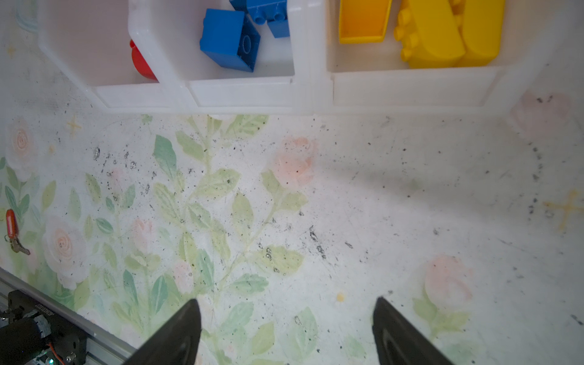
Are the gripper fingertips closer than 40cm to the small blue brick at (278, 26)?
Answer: yes
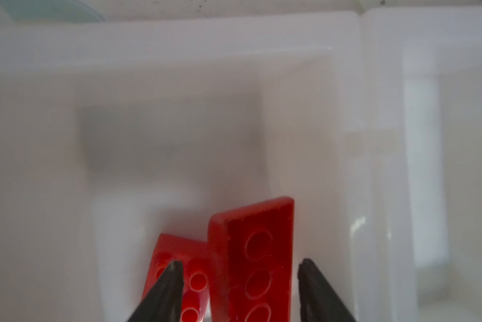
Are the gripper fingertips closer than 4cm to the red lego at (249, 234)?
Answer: yes
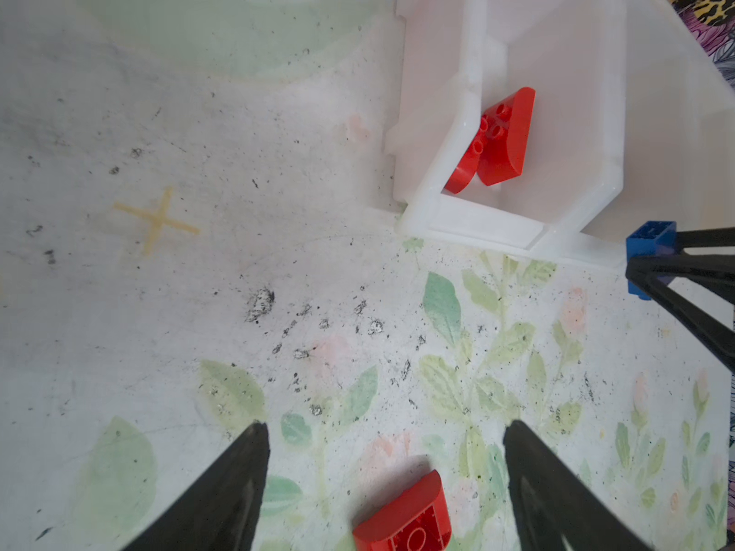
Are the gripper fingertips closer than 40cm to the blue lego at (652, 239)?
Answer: yes
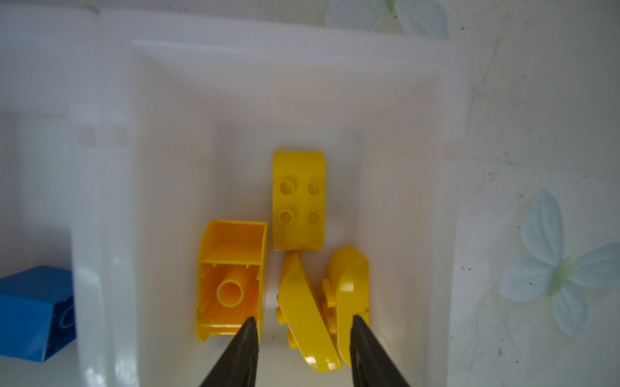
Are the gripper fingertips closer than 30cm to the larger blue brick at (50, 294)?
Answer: yes
